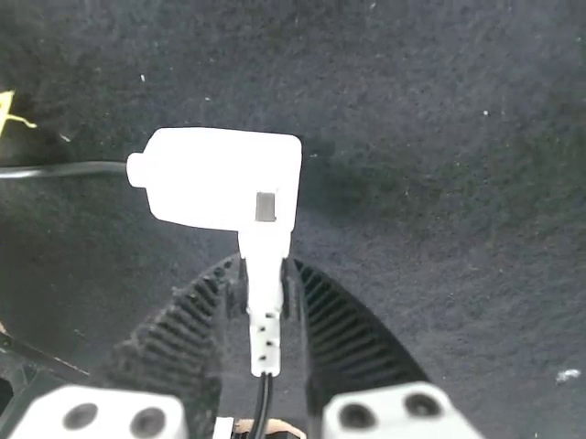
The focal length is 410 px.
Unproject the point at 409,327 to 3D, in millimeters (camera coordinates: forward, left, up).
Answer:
(193, -56, -53)

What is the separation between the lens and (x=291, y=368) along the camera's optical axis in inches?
8.71

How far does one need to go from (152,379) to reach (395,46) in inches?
4.07

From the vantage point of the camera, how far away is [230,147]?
0.432 ft

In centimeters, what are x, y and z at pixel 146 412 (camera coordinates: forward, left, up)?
(7.5, 2.5, -3.6)

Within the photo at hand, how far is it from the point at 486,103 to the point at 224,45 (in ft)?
0.259

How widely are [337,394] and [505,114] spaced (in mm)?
97

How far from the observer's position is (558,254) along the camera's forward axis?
15.8cm

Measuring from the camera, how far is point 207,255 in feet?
0.573

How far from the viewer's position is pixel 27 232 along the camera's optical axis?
6.93 inches

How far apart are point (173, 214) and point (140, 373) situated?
0.221ft

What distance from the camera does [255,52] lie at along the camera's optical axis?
12.0cm

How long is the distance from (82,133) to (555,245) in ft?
0.574

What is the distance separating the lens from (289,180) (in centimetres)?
13.3

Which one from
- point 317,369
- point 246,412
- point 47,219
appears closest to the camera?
point 317,369

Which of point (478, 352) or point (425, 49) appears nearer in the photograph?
point (425, 49)

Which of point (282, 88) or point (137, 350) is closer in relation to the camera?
point (137, 350)

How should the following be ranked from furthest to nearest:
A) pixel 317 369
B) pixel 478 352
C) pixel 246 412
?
pixel 246 412
pixel 478 352
pixel 317 369

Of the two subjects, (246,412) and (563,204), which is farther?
(246,412)

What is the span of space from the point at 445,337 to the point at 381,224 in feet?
0.252

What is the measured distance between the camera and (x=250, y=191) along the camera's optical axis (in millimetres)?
130

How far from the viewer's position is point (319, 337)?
96 mm

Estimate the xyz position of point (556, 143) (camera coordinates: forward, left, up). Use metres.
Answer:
(0.130, -0.084, 0.022)
